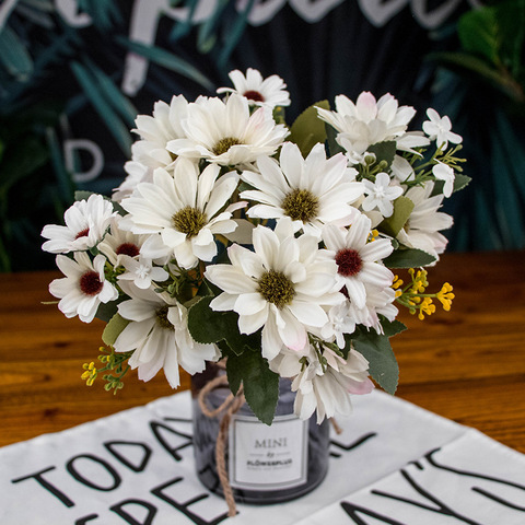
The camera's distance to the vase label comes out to 23.8 inches.
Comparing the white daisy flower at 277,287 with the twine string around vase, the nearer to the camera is the white daisy flower.
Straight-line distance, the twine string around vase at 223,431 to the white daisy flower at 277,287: 5.8 inches.
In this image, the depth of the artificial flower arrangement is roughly 19.5 inches.
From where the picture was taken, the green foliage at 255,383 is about 21.1 inches away.
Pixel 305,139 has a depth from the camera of 22.9 inches.
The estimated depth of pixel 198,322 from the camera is 20.3 inches.
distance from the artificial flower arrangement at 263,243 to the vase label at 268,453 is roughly 6.8 inches
